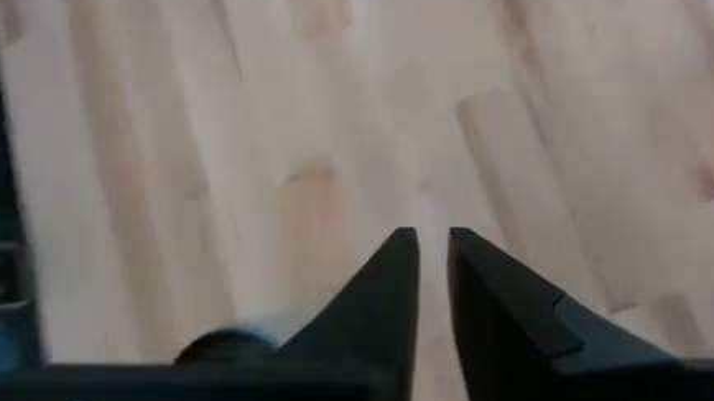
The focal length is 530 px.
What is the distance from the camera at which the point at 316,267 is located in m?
0.355

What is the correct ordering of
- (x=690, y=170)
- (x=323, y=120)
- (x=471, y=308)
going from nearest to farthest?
(x=471, y=308) → (x=690, y=170) → (x=323, y=120)

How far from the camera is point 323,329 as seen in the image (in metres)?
0.067

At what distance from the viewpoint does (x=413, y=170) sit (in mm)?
347

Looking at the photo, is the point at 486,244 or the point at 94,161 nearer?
the point at 486,244

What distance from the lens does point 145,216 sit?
1.267 ft

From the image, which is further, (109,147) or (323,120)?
(109,147)

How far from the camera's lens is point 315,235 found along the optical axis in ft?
1.172

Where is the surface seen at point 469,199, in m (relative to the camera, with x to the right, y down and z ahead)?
(0.072, -0.001, 0.337)

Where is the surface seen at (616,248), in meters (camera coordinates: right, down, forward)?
(0.157, 0.029, 0.314)

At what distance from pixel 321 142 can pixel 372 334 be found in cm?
30.5

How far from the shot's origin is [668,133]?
12.34 inches

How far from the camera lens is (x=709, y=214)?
0.304m

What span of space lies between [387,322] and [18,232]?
41.6 cm

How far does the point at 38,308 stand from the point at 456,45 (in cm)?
34.5

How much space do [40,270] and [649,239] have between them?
41.1cm

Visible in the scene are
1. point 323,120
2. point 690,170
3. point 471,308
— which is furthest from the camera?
point 323,120

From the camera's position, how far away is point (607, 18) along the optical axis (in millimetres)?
329

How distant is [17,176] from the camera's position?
0.413m

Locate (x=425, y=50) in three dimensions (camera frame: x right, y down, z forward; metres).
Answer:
(0.047, -0.102, 0.354)

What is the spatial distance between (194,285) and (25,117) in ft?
0.634

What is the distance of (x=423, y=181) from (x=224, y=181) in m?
0.138

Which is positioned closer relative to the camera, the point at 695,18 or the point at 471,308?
the point at 471,308
